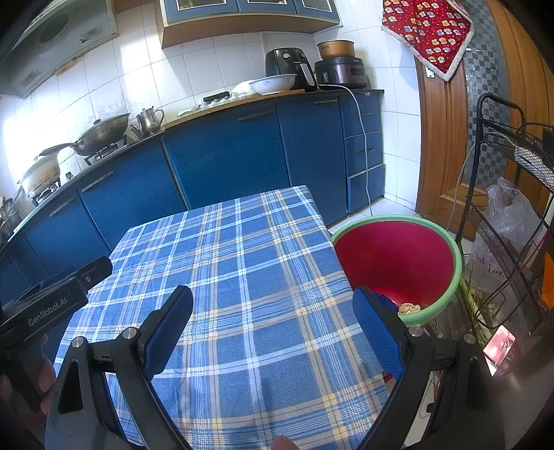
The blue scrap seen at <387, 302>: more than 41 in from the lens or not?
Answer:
No
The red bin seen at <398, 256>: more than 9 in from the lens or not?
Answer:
Yes
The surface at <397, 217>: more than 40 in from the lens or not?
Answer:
No
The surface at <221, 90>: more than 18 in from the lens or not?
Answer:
Yes
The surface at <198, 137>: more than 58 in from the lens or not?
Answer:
No
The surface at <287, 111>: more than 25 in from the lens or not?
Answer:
Yes
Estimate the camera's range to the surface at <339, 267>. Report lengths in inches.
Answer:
11.4
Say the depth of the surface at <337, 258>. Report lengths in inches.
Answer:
12.1
